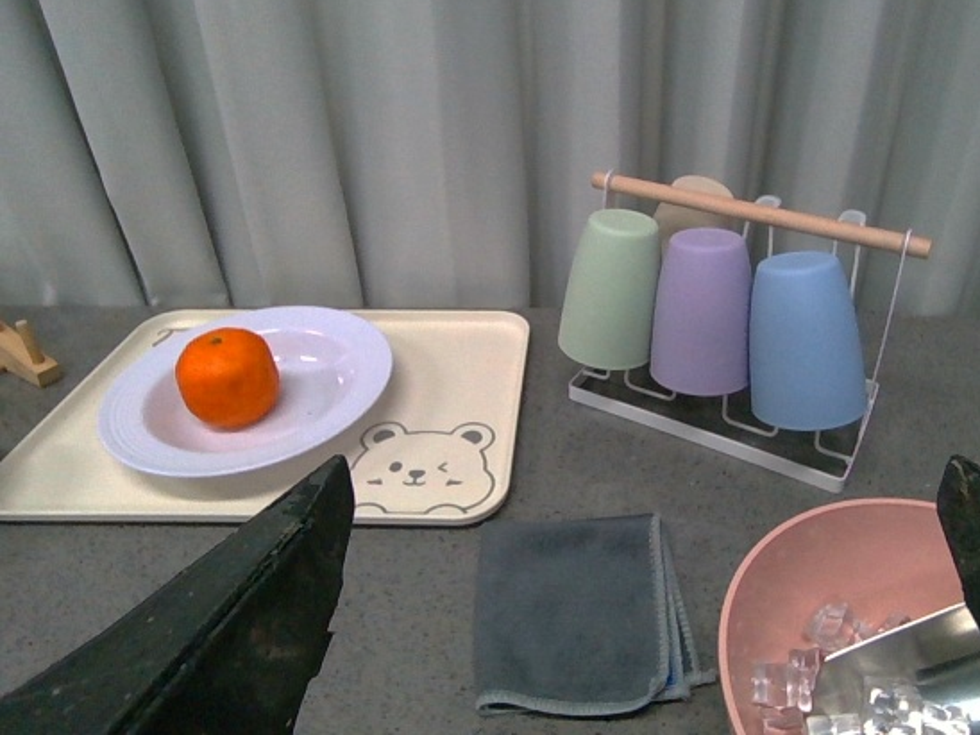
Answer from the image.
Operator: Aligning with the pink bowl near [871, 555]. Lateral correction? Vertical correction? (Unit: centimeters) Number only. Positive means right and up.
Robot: 15.0, -23.0
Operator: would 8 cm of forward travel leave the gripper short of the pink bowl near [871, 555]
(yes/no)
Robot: Yes
